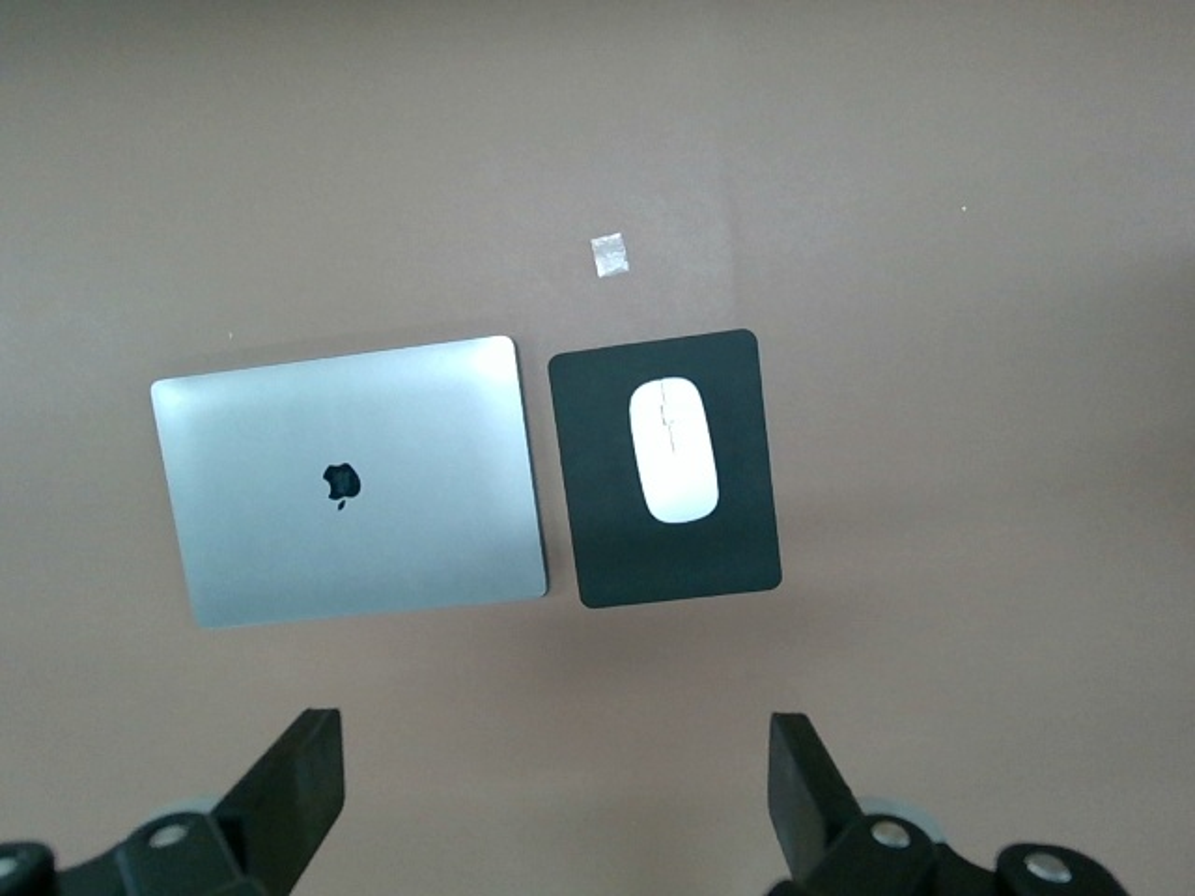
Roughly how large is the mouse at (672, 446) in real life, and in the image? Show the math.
Physical size: about 11.4 cm
Endpoints: (660, 380), (686, 521)
Size in the image = sqrt((686 - 660)^2 + (521 - 380)^2) = 143 px
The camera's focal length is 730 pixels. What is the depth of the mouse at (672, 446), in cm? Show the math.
Distance = focal length * physical size / size in the image = 730 * 11.4 / 143 = 58.2 cm
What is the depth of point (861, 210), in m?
0.543
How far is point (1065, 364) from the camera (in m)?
0.546
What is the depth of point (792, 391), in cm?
56.3
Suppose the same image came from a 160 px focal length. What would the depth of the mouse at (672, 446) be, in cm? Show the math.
Distance = focal length * physical size / size in the image = 160 * 11.4 / 143 = 12.8 cm
